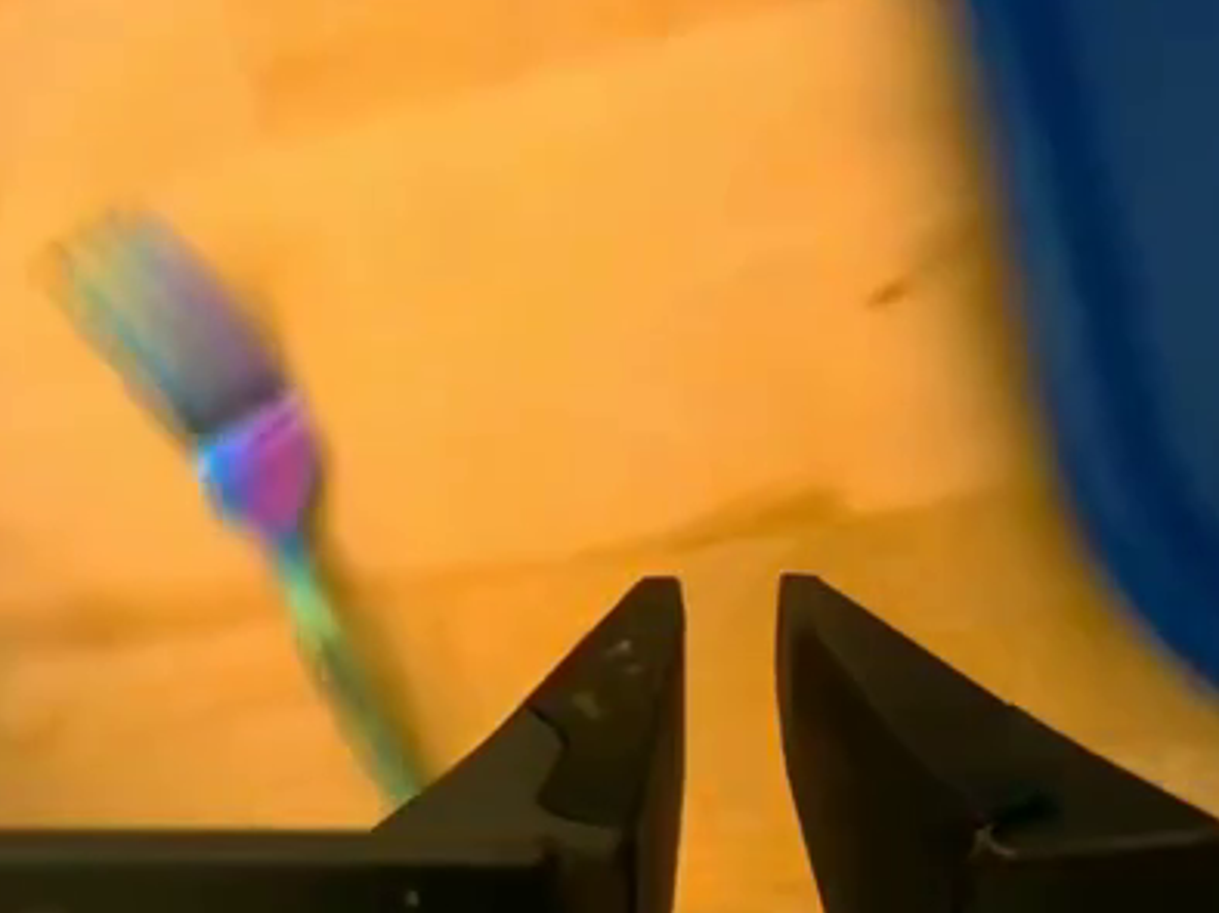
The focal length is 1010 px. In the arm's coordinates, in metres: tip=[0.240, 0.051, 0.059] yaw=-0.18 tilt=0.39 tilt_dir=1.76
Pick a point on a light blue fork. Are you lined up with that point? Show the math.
Light blue fork: pixel (249, 471)
Going straight down, the gripper lands at: (744, 566)
Error right in the picture ~ -0.096 m
Error up in the picture ~ 0.017 m
Picture right, in the arm's axes = (cos(yaw), sin(yaw)) = (cos(-0.18), sin(-0.18)) = (0.984, -0.179)
Picture up, in the arm's axes = (-sin(yaw), cos(yaw)) = (0.179, 0.984)
Move = error right * picture right + error up * picture up = -0.096 * (0.984, -0.179) + 0.017 * (0.179, 0.984) = (-0.091, 0.034) m
Target = tip + move = (0.240, 0.051) + (-0.091, 0.034) = (0.149, 0.085) m
Length of the move = sqrt((-0.091)**2 + 0.034**2) = 0.097 m
Lined up (within 0.02 m)? 0.097 >= 0.02, so no
